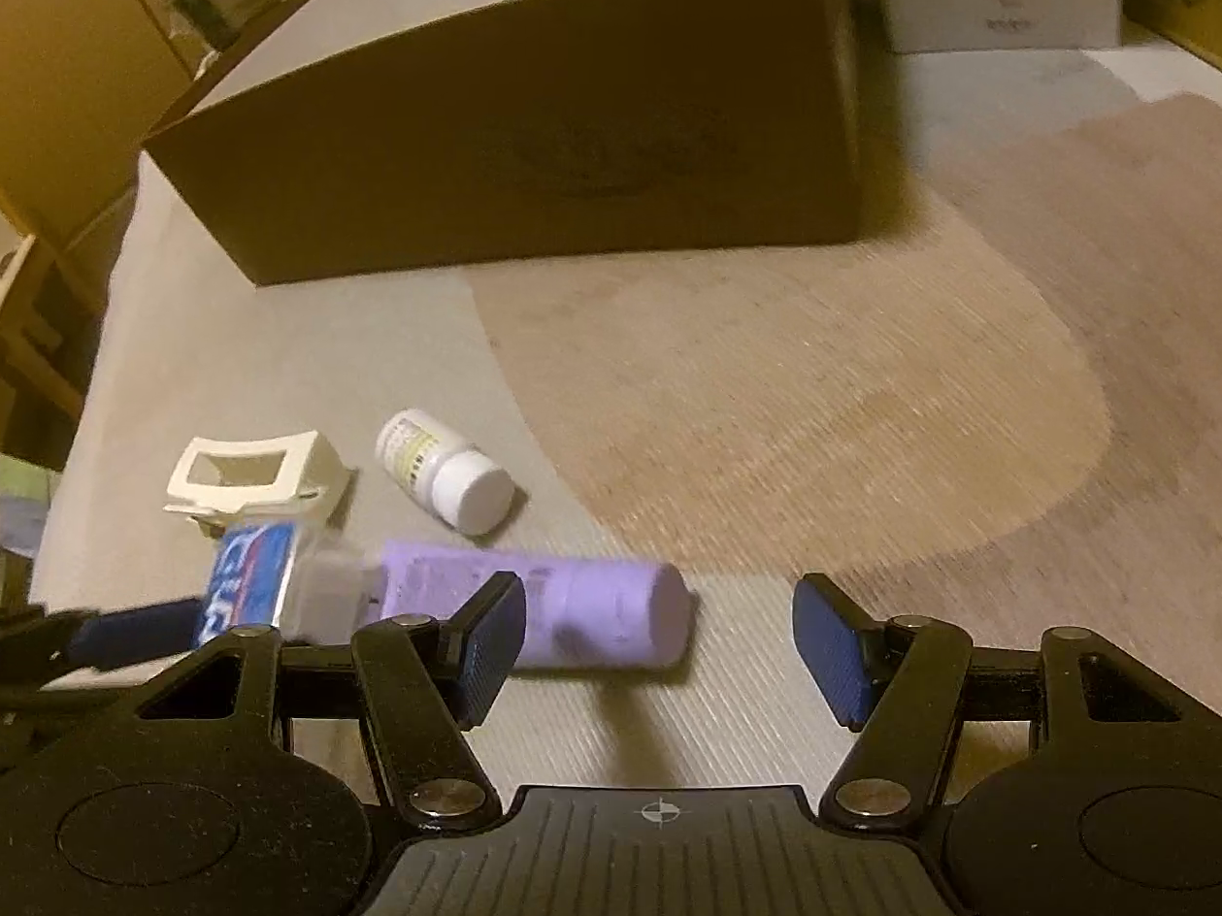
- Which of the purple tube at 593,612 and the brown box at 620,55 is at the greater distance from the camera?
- The brown box.
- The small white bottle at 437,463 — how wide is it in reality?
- 2.6 cm.
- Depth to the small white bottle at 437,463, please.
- 22.4 cm.
